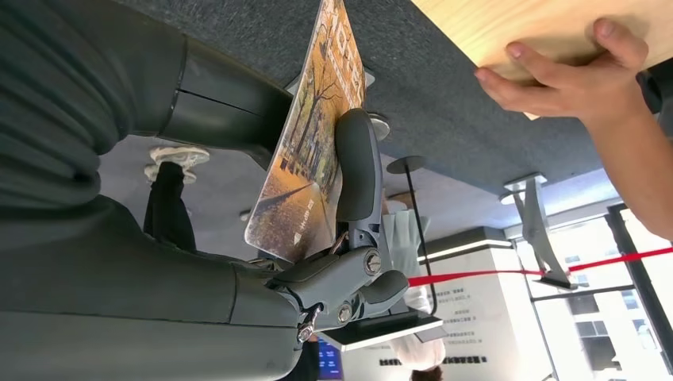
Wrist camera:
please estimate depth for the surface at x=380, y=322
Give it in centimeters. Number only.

103.1

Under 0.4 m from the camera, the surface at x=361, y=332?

no

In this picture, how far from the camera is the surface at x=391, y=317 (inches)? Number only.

42.6

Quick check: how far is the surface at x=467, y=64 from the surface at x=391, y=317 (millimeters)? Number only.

1157

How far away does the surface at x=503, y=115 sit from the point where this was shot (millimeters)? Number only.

2032

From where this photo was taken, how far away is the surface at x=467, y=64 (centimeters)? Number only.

153.6

